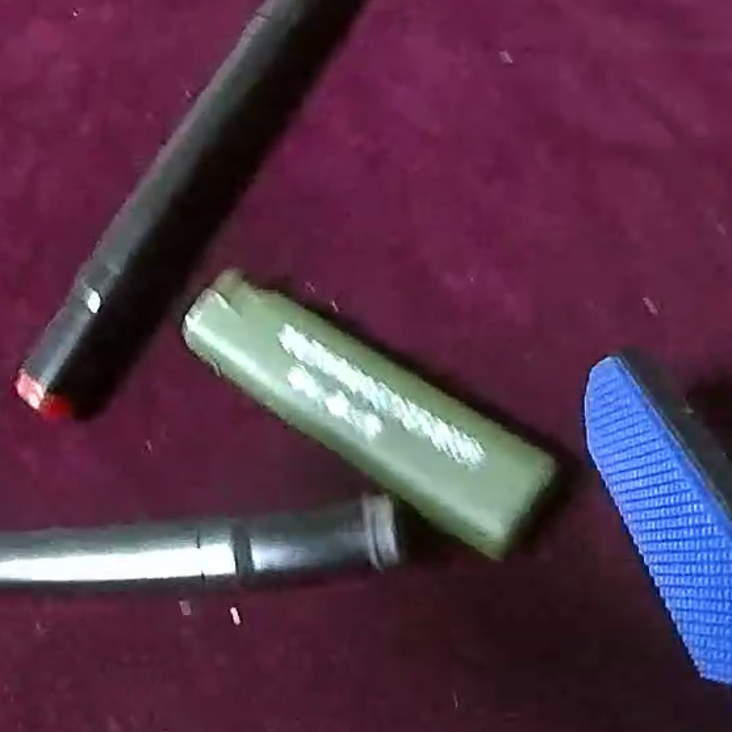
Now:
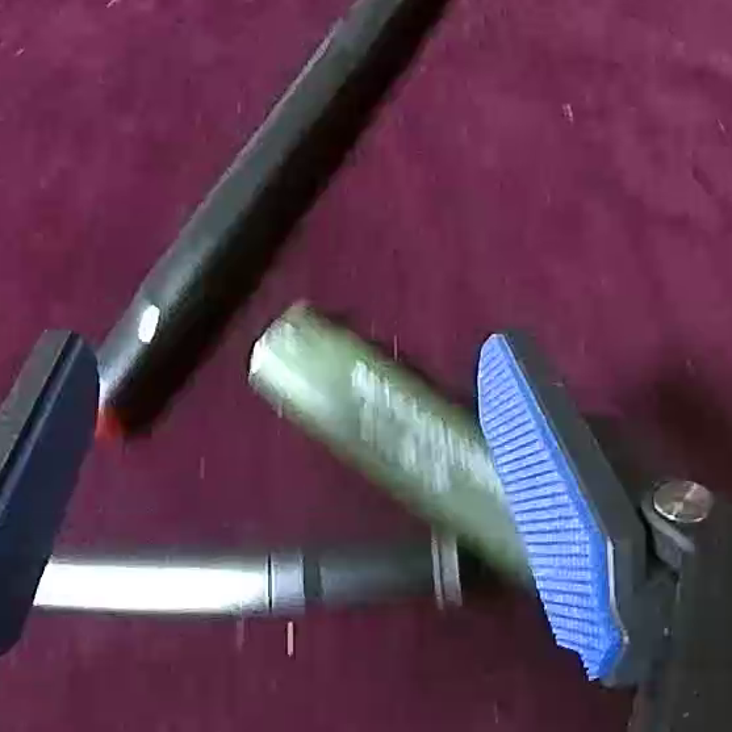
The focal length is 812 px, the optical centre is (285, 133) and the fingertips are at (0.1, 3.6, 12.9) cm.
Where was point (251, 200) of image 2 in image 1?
[186, 176]
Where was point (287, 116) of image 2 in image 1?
[221, 91]
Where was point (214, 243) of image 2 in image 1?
[151, 222]
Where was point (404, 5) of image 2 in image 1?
out of view
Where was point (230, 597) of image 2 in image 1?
[165, 570]
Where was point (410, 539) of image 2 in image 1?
[346, 497]
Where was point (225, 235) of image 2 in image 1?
[161, 213]
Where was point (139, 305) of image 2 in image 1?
[80, 291]
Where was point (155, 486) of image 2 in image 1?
[109, 461]
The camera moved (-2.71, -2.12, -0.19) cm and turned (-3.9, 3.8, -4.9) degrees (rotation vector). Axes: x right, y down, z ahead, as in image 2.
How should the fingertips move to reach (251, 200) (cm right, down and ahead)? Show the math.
In image 1: (186, 176)
Lens distortion: small
Corrected for the turn = (186, 176) rotated by (3.9, -3.8, 4.9) degrees = (130, 110)
Shift in x = 130 - 251 = -121 px
Pixels from centre = 130 - 285 = -155 px
Depth = (focal length * move right - pixels from centre * move ahead) / shift = (812 * (-2.71) - (-155) * (-0.19)) / (-121) = (-2200.52 - 29.45) / (-121) = -2229.97 / (-121) = 18.4 cm
Right of the camera = (x - centre x) * depth / focal length = (251 - 285) * 18.4 / 812 = -0.8 cm
Down from the camera = (y - centre y) * depth / focal length = (200 - 133) * 18.4 / 812 = 1.5 cm
Offset = (right, down, depth) - fingertips = (-0.8, 1.5, 18.4) - (0.1, 3.6, 12.9) = (-0.9, -2.1, 5.5) cm
Between the fingers? no
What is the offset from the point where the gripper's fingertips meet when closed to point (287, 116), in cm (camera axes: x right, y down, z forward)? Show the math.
In image 1: (221, 91)
Lens distortion: small
Corrected for the turn = (221, 91) rotated by (3.9, -3.8, 4.9) degrees = (172, 27)
Shift in x = 172 - 287 = -115 px
Pixels from centre = 172 - 285 = -113 px
Depth = (focal length * move right - pixels from centre * move ahead) / shift = (812 * (-2.71) - (-113) * (-0.19)) / (-115) = (-2200.52 - 21.47) / (-115) = -2221.99 / (-115) = 19.3 cm
Right of the camera = (x - centre x) * depth / focal length = (287 - 285) * 19.3 / 812 = 0.0 cm
Down from the camera = (y - centre y) * depth / focal length = (116 - 133) * 19.3 / 812 = -0.4 cm
Offset = (right, down, depth) - fingertips = (0.0, -0.4, 19.3) - (0.1, 3.6, 12.9) = (-0.1, -4.0, 6.4) cm
Between the fingers? no
